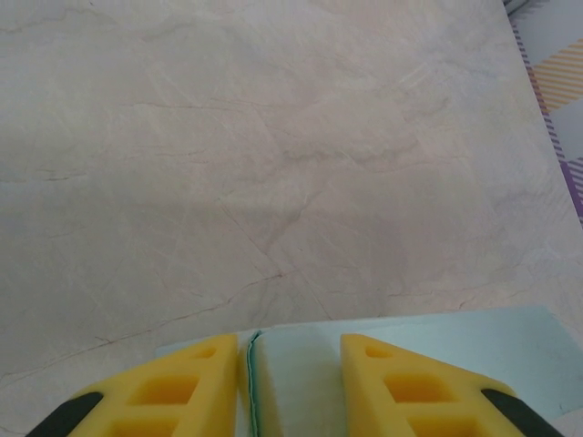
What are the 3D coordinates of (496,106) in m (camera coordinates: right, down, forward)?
(0.266, -0.143, 0.447)

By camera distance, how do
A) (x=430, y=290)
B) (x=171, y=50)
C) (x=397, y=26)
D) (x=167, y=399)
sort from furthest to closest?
1. (x=397, y=26)
2. (x=430, y=290)
3. (x=171, y=50)
4. (x=167, y=399)

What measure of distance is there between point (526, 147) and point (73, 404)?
1.777ft

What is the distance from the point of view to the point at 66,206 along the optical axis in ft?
0.547

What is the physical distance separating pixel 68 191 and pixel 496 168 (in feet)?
1.353

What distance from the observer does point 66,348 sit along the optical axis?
151mm

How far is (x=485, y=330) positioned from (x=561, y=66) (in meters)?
0.629

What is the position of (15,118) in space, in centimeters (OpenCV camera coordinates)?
(-12.7, -4.7, 16.6)

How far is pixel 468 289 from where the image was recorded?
308 mm

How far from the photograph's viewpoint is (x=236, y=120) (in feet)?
0.759

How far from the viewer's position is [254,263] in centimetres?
20.9

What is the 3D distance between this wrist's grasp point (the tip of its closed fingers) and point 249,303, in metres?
0.110

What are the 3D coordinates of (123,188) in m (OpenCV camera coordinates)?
(-0.083, -0.016, 0.182)

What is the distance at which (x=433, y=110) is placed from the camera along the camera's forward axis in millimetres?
362

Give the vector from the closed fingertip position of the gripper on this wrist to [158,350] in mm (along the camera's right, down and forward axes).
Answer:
(-61, 27, 76)

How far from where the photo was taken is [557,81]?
57.0 centimetres

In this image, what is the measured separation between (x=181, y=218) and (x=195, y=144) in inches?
1.85

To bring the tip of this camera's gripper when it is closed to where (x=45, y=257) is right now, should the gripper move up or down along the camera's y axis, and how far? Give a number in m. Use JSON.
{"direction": "up", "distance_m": 0.019}

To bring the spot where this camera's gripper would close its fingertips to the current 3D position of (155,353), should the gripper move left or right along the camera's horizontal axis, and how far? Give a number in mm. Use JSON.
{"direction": "left", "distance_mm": 63}

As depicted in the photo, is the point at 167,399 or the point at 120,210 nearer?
the point at 167,399

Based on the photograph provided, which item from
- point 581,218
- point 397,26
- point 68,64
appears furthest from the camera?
point 581,218

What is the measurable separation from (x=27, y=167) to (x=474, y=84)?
46.1cm

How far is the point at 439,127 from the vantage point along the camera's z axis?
359 mm

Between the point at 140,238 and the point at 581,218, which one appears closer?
the point at 140,238

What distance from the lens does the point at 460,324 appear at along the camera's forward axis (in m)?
0.135

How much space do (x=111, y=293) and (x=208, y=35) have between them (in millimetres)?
178

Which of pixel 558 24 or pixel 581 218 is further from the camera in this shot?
pixel 558 24
